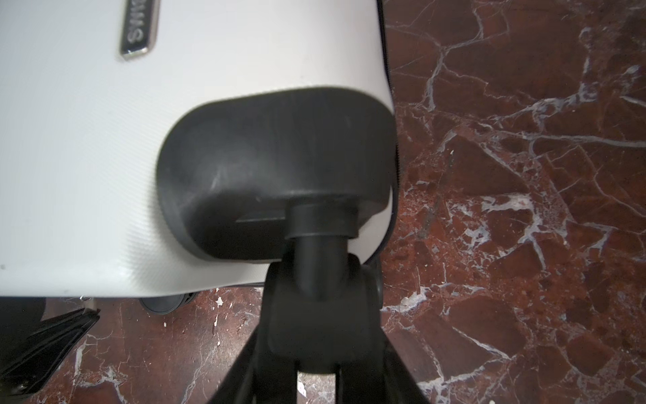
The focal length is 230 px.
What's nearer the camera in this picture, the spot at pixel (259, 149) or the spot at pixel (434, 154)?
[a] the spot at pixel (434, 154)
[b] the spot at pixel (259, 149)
b
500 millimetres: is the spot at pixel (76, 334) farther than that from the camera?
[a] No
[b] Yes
a
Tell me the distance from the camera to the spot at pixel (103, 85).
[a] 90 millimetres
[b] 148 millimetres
a
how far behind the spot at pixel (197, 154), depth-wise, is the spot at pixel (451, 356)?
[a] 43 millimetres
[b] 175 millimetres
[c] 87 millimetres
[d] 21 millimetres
b
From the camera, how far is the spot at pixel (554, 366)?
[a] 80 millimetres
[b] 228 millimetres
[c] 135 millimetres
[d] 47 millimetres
b
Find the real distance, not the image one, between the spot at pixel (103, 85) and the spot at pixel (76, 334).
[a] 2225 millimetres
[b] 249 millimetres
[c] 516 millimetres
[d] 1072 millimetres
b
